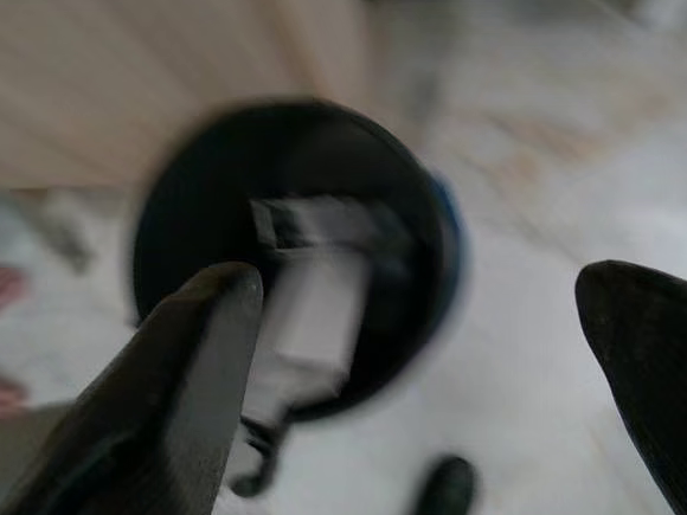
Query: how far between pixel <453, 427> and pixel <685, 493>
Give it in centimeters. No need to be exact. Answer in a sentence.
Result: Measured in 3D, the distance from pixel <453, 427> to pixel <685, 493> is 63 cm.
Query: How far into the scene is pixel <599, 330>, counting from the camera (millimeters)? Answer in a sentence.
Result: Pixel <599, 330> has a depth from the camera of 92 mm.
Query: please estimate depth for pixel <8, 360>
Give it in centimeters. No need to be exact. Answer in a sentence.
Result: Looking through the camera, pixel <8, 360> is about 85 cm away.
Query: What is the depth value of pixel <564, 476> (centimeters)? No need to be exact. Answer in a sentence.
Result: From where the picture was taken, pixel <564, 476> is about 63 cm away.
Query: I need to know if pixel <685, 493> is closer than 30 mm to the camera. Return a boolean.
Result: false
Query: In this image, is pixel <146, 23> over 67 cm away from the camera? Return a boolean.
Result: false
